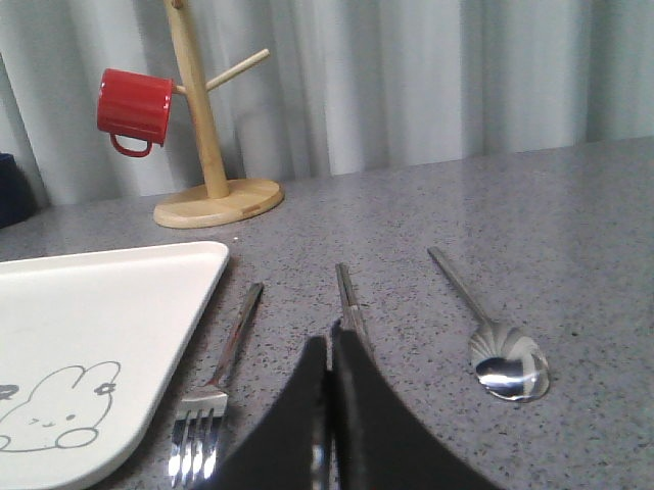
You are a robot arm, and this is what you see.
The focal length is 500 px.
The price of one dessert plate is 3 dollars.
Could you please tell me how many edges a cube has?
A cube has 12 edges.
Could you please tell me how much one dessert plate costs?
One dessert plate costs 3 dollars.
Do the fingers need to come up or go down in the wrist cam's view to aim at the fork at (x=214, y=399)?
I'd say down.
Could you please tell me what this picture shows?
A speckled grey surface holds a white tray with a cartoon outline, some cutlery and a wooden stand with a red mug hanging from it, with a pale curtain-like backdrop behind.
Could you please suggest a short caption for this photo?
Tableware on a speckled countertop
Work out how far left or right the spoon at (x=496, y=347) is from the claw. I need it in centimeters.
Best guess: 8.7 centimeters to the right.
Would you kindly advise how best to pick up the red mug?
Grip its handle and lift gently
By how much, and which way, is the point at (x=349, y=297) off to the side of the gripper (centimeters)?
It comes to 1.4 centimeters to the right.
